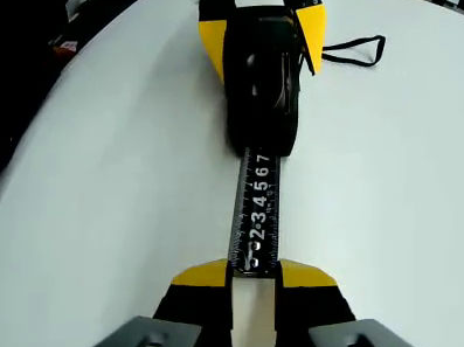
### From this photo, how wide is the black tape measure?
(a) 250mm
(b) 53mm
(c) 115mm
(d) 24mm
d

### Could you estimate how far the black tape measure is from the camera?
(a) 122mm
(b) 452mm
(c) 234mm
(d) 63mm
a

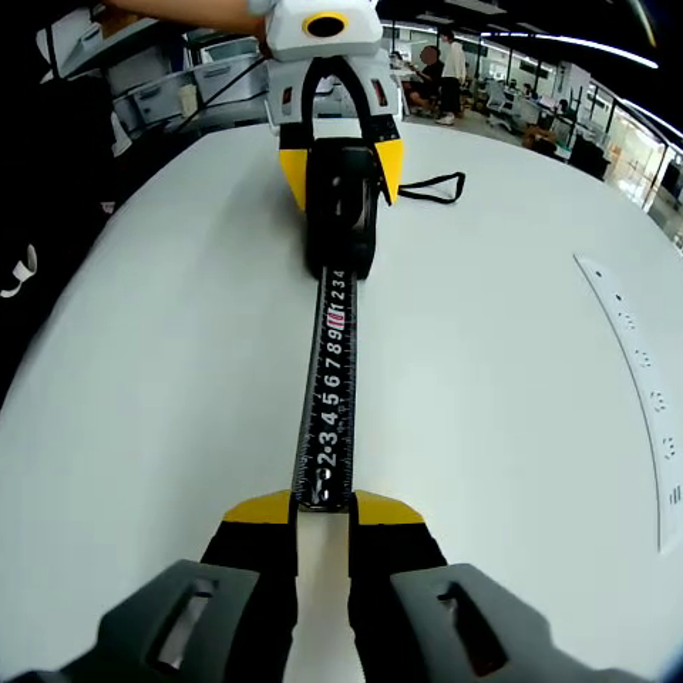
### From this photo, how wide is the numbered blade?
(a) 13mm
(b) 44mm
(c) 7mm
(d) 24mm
d

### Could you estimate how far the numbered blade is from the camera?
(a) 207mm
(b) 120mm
b

